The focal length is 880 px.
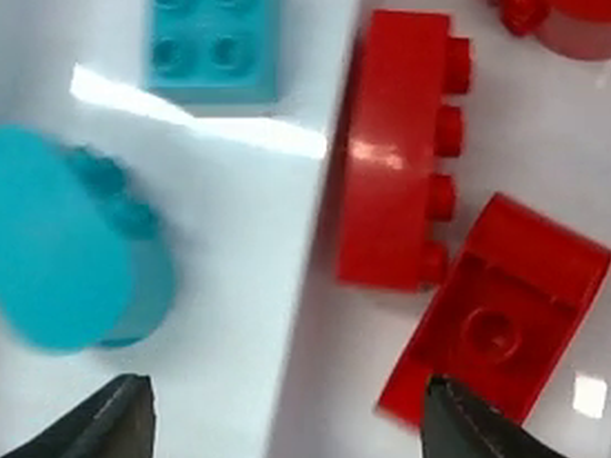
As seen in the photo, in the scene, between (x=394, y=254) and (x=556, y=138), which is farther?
(x=556, y=138)

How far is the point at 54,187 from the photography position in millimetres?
215

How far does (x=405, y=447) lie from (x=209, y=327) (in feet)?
0.200

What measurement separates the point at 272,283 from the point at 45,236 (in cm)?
6.0

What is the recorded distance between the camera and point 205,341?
23.6 cm

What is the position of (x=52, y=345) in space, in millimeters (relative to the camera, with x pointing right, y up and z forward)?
(-62, -29, 212)

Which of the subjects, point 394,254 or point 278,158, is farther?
point 278,158

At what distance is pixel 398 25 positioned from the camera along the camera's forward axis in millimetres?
202

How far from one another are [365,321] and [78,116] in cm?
10.0

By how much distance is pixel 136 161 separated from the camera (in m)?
0.245

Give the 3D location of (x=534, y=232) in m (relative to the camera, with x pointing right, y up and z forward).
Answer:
(0.053, -0.001, 0.203)

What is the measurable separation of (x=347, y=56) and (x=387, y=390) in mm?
79

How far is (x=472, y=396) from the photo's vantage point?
0.129 metres

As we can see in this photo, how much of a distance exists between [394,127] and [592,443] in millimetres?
91

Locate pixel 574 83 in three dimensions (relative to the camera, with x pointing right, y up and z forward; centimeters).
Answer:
(6.7, 3.6, 22.2)

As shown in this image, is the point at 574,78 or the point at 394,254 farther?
the point at 574,78

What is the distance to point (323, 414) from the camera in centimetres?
22.7

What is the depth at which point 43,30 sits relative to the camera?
0.252 meters

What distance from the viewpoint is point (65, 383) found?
24.4 cm

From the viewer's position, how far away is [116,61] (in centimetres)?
24.9

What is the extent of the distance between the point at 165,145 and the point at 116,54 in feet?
0.100
